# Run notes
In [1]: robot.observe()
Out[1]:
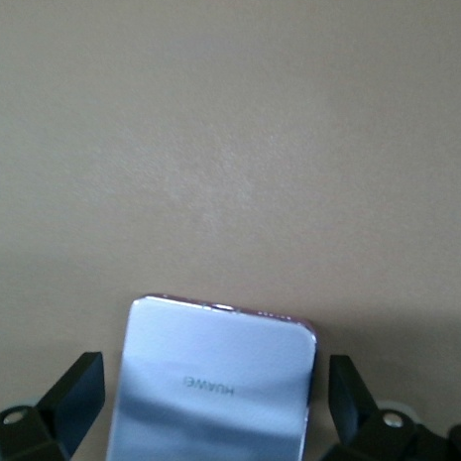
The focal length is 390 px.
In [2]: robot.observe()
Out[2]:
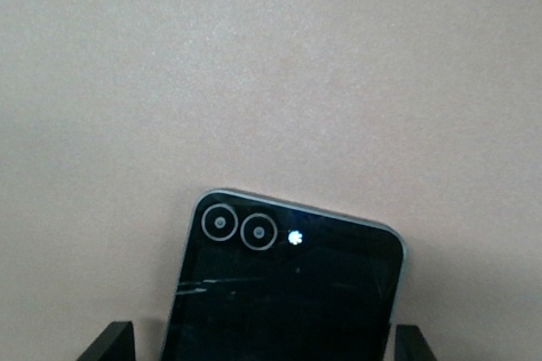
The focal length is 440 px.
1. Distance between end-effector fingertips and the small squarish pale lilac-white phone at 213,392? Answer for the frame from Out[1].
13 mm.
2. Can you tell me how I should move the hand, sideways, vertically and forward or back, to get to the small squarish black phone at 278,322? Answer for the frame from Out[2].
4 mm to the right, 9 mm up and 10 mm back.
